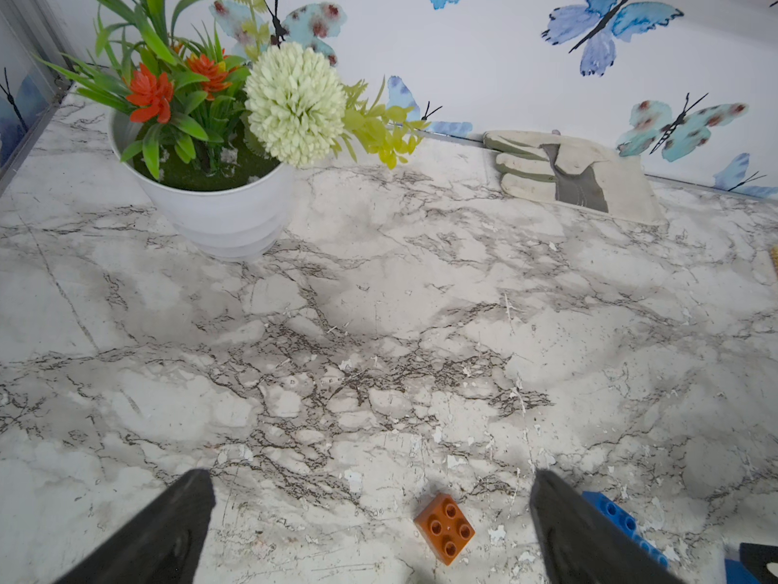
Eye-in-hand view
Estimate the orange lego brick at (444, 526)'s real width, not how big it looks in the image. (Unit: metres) around 0.03 metres
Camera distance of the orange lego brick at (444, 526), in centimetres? around 25 centimetres
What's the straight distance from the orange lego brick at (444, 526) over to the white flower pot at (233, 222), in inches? around 11 inches
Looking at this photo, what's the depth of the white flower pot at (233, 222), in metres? around 0.25 metres
